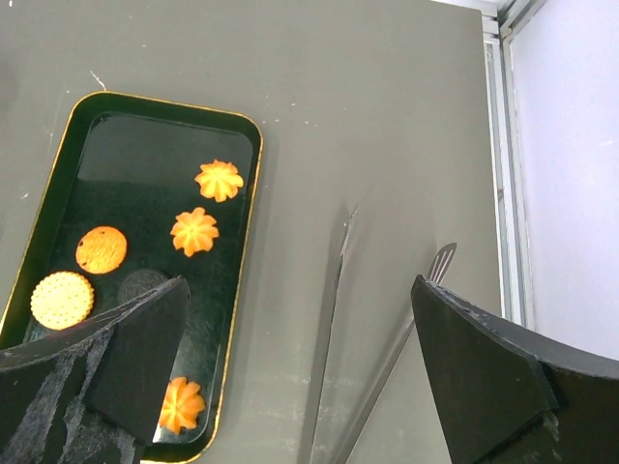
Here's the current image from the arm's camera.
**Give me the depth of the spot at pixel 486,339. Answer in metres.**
roughly 0.089 metres

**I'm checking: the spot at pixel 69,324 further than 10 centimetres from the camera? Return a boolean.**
true

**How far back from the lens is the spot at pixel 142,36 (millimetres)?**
roughly 412 millimetres

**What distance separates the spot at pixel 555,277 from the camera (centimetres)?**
roughly 40.6 centimetres

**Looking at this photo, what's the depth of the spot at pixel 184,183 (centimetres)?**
roughly 37.1 centimetres

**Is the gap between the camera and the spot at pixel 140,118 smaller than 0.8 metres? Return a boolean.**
true

